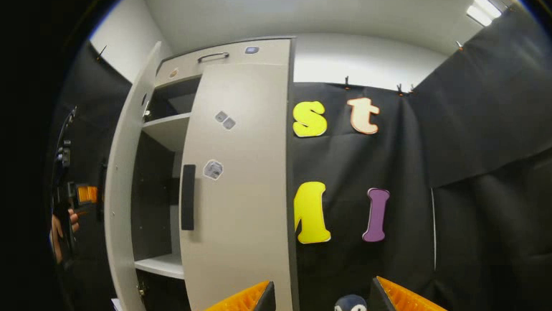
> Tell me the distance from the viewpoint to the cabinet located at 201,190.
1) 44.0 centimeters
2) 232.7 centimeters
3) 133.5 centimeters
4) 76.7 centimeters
1)
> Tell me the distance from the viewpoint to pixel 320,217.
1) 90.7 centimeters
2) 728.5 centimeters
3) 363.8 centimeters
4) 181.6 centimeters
1)
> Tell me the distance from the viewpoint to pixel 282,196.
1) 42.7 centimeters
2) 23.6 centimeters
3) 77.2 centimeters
1)
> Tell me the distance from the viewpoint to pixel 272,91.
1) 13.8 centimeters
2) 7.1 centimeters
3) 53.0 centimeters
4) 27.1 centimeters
3)
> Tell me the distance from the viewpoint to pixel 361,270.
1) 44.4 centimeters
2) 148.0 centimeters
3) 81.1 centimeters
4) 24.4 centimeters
3)
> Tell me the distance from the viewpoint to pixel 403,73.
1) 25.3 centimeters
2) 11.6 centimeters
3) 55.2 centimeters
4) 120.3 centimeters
4)
